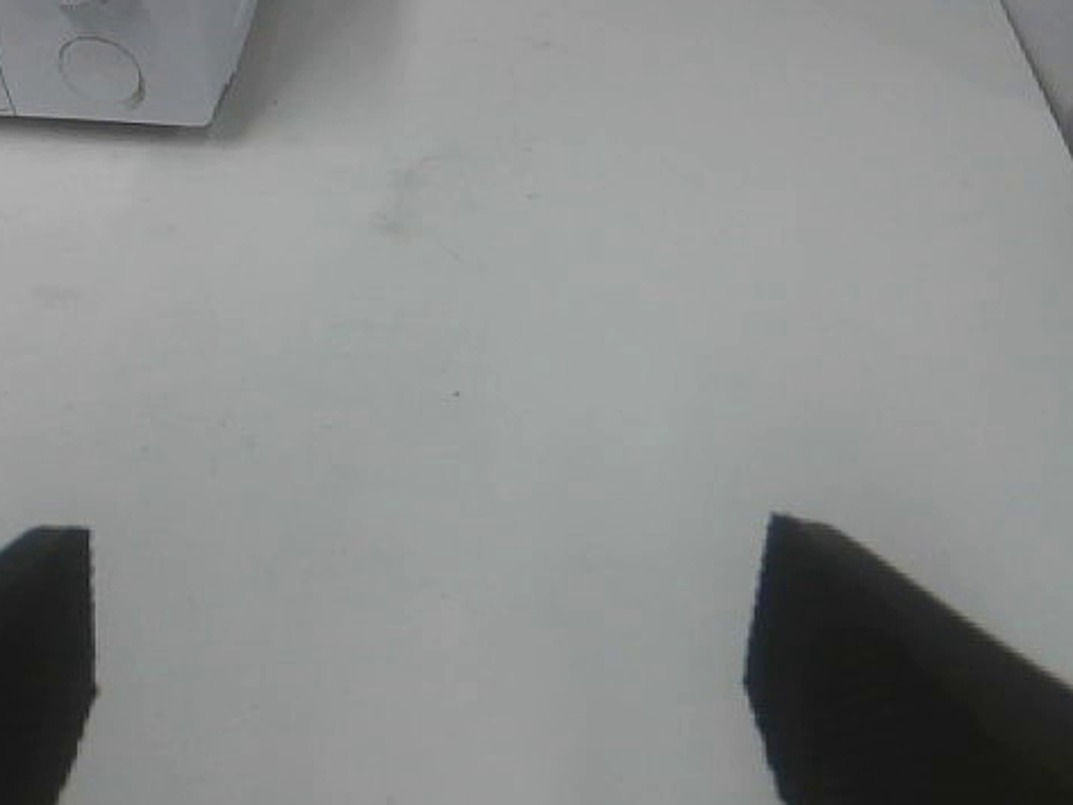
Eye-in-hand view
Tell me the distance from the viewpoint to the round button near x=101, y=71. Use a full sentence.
The round button near x=101, y=71 has a depth from the camera of 501mm.
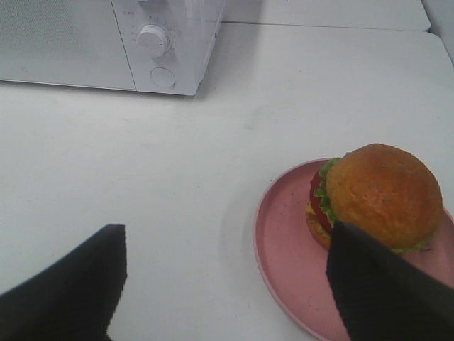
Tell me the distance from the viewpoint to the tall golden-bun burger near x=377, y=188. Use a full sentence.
The tall golden-bun burger near x=377, y=188 has a depth from the camera of 297mm.
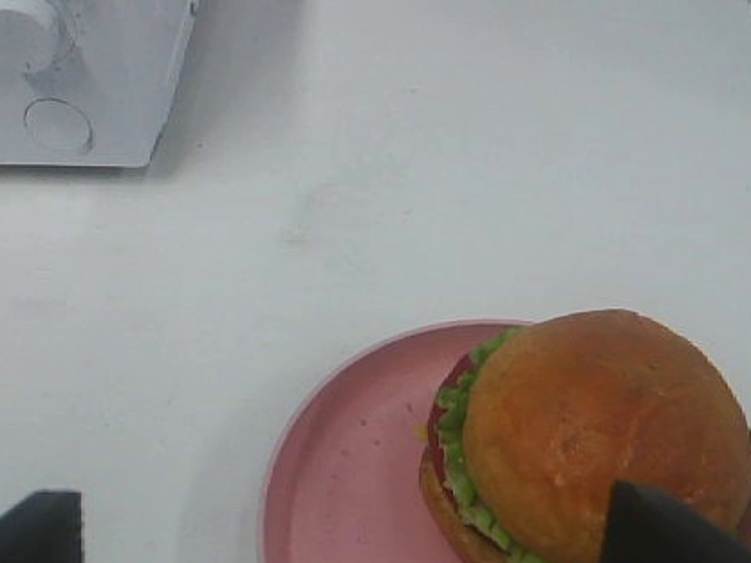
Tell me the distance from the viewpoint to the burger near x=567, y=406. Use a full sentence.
The burger near x=567, y=406 has a depth from the camera of 306mm.
